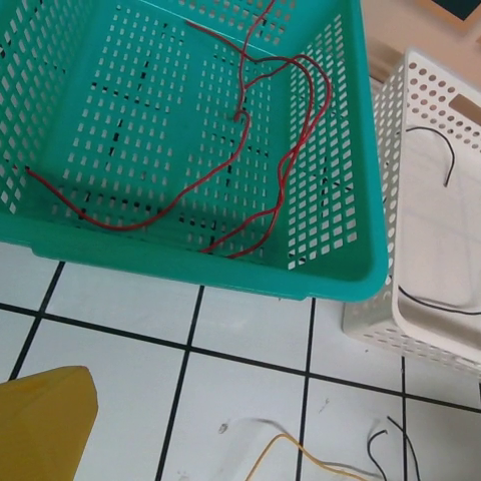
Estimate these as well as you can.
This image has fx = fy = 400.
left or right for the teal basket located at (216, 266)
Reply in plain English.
Horizontally, the teal basket located at (216, 266) is offset from the gripper to the left.

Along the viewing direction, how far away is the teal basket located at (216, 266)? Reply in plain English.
The depth of the teal basket located at (216, 266) is 20.9 cm.

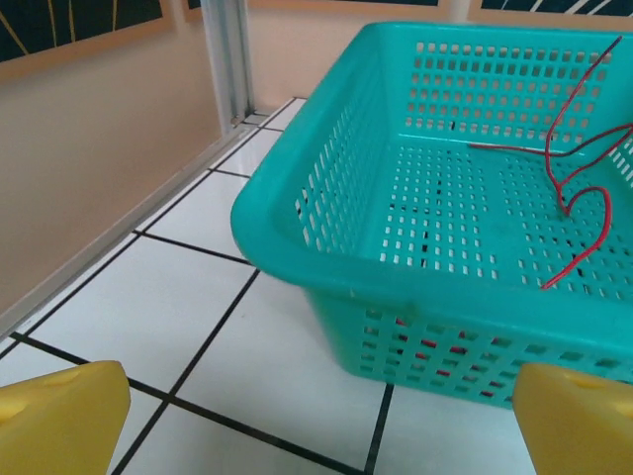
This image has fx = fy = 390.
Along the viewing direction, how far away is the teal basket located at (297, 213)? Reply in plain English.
The depth of the teal basket located at (297, 213) is 15.7 cm.

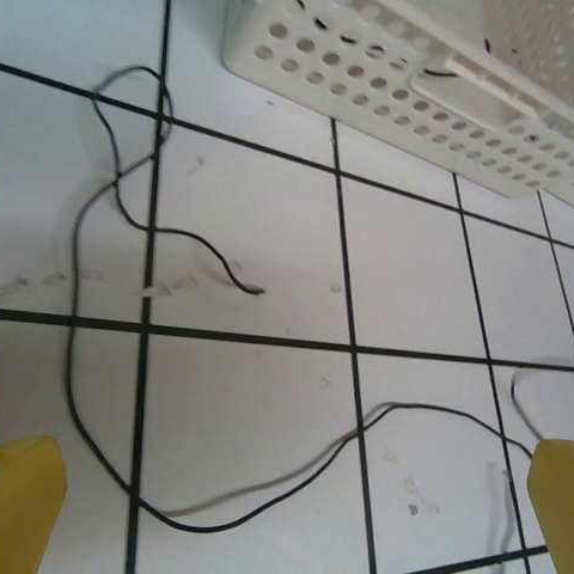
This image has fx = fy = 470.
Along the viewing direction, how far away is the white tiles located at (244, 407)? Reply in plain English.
The depth of the white tiles located at (244, 407) is 19.1 cm.

